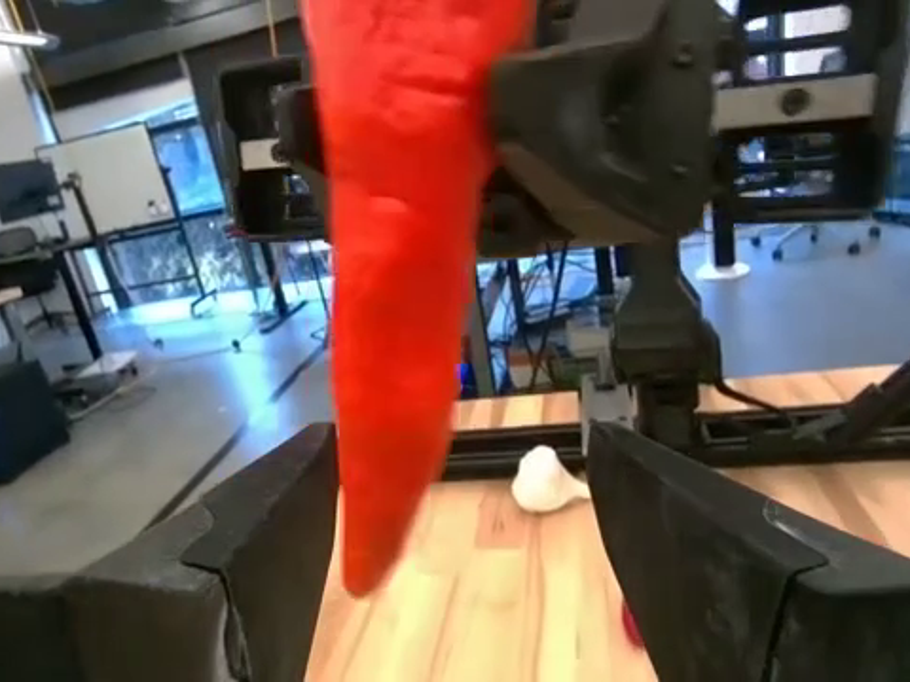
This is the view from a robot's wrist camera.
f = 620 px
In the left-right direction, how far is the carrot from the fingers? Give it in cm. Roughly is fine. Leave out the unit. Positive means right.
Answer:
-1
in the cam frame, jaws up or down toward the carrot
Answer:
up
